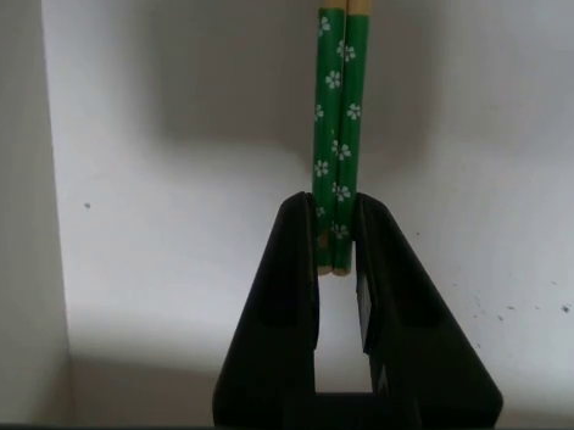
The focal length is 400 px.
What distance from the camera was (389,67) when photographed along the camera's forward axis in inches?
5.64

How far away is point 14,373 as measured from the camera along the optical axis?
0.159m

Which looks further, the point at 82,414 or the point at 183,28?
the point at 82,414

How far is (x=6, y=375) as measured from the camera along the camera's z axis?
15.5 centimetres

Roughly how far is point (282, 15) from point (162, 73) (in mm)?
48

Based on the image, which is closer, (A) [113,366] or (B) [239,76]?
(B) [239,76]

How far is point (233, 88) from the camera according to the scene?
149 millimetres

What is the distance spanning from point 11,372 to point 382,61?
18.3 cm

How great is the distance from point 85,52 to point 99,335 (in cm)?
12.7

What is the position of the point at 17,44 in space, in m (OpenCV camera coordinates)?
(-0.085, -0.054, 0.129)

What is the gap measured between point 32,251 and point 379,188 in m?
0.138

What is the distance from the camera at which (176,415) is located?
0.216 m

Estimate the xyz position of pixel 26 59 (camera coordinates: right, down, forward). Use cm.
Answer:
(-8.6, -5.1, 13.4)

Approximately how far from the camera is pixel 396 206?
0.164 meters

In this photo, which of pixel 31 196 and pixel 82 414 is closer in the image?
pixel 31 196

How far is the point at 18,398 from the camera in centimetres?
16.5

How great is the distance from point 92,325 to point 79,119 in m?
0.097

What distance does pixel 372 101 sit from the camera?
148 mm

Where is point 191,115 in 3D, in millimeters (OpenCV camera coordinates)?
(-36, -38, 153)

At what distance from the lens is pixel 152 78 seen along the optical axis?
5.82 inches

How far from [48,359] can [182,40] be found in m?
0.147
